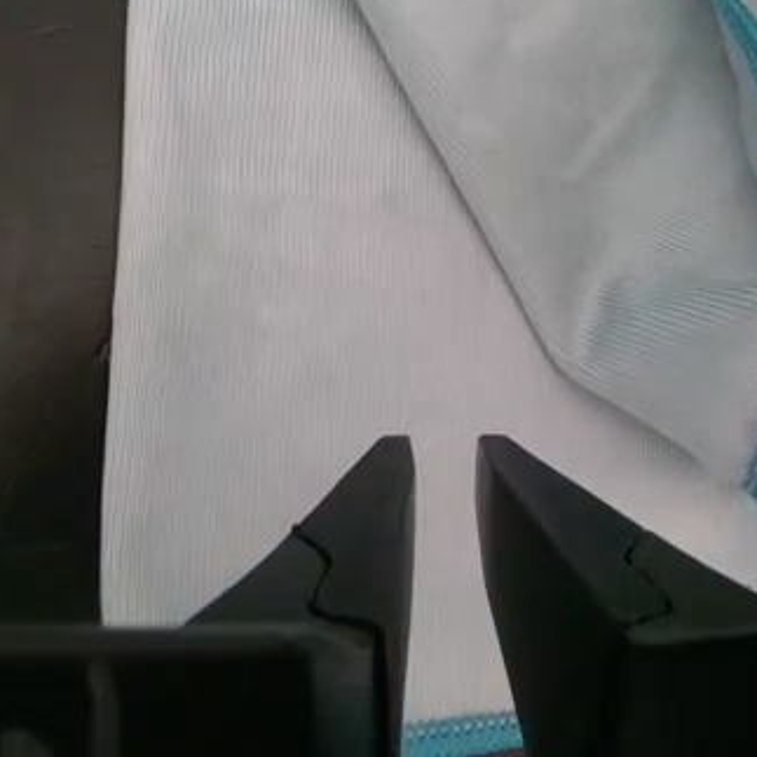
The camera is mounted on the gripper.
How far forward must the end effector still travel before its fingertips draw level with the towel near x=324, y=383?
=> The approach-axis offset between the TCP and the towel near x=324, y=383 is 4.0 cm.
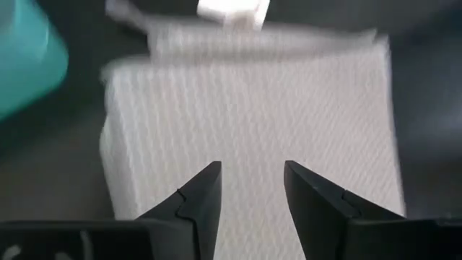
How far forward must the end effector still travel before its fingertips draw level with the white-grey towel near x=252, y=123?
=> The approach-axis offset between the TCP and the white-grey towel near x=252, y=123 is 6.9 cm.
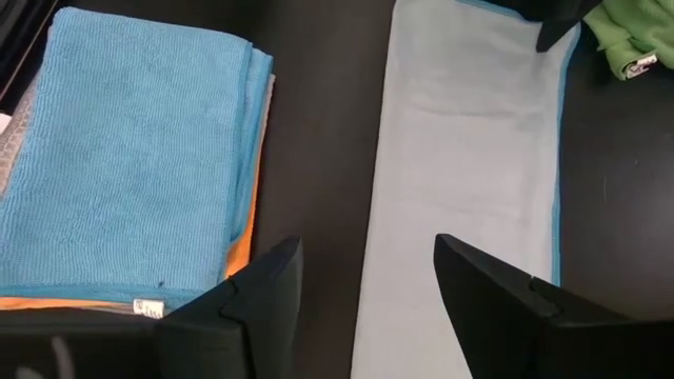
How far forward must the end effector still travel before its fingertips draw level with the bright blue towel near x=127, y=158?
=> The approach-axis offset between the TCP and the bright blue towel near x=127, y=158 is 13.9 cm.
